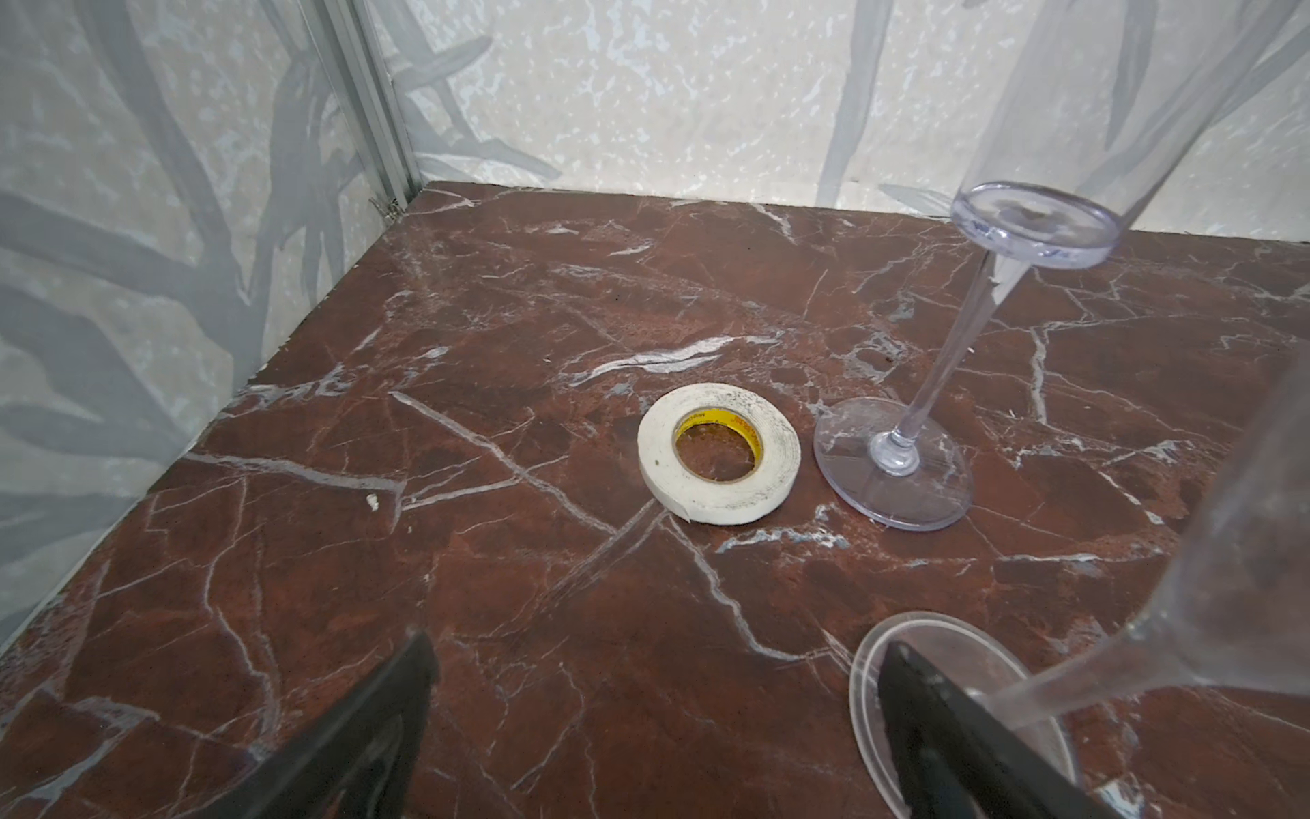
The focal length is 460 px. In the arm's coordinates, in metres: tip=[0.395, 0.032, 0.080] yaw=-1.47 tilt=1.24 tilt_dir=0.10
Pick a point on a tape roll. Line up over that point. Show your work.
Tape roll: at (720, 454)
Going straight down, the gripper lands at: (645, 750)
Error right in the image ≈ 0.036 m
Error up in the image ≈ 0.108 m
Image right, in the arm's axes = (cos(yaw), sin(yaw)) = (cos(-1.47), sin(-1.47)) = (0.101, -0.995)
Image up, in the arm's axes = (-sin(yaw), cos(yaw)) = (0.995, 0.101)
Move = error right × image right + error up × image up = 0.036 × (0.101, -0.995) + 0.108 × (0.995, 0.101) = (0.111, -0.025) m
Goal = tip + move = (0.395, 0.032) + (0.111, -0.025) = (0.506, 0.007) m
Length of the move = √(0.111² + (-0.025)²) = 0.114 m
Already lined up (within 0.02 m)? 0.114 ≥ 0.02, so no
